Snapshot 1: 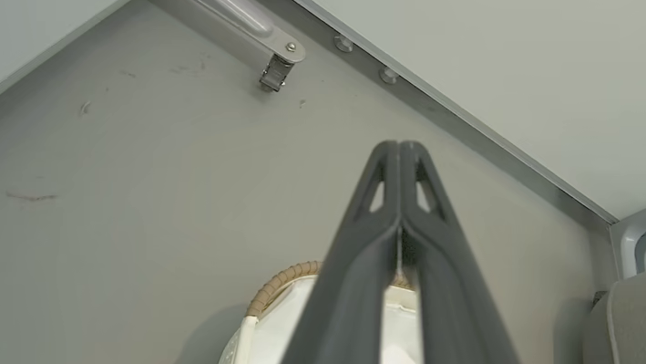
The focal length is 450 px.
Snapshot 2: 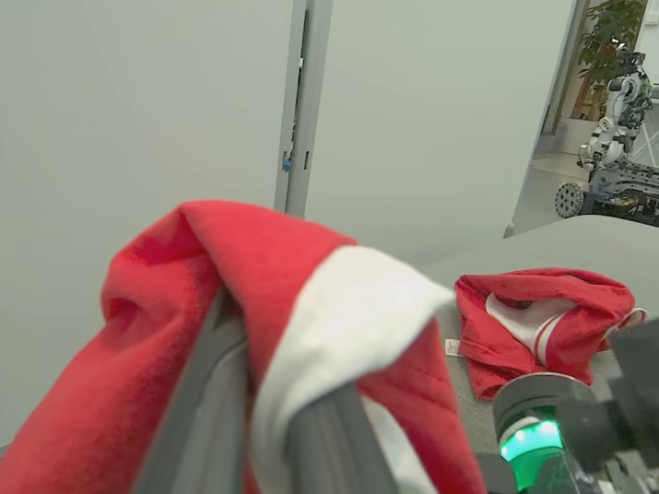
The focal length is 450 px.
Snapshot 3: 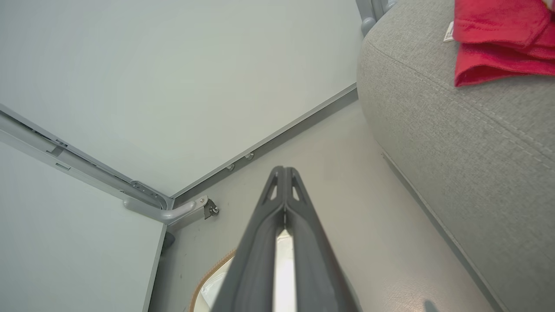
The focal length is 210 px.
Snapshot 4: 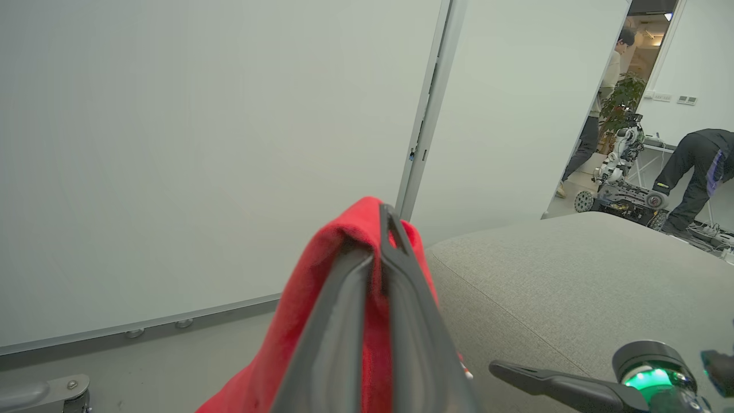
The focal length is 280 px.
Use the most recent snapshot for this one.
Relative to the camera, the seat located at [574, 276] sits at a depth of five hundred forty-four millimetres.
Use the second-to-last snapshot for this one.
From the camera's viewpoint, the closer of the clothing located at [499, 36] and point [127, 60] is the clothing located at [499, 36].
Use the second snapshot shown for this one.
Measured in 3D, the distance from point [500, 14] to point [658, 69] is three thousand three hundred thirty-two millimetres.
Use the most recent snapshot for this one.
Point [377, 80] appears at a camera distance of six hundred sixty-four millimetres.
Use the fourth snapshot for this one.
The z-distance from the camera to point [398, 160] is seven hundred ninety-seven millimetres.
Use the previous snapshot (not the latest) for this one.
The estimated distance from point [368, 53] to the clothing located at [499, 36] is one hundred ninety-five millimetres.
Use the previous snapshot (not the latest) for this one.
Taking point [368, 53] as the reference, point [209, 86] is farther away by two hundred ninety millimetres.
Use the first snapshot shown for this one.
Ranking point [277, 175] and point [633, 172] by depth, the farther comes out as point [633, 172].
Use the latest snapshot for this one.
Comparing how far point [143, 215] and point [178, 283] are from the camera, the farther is point [178, 283].
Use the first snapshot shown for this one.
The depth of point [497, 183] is eight hundred twenty-seven millimetres.
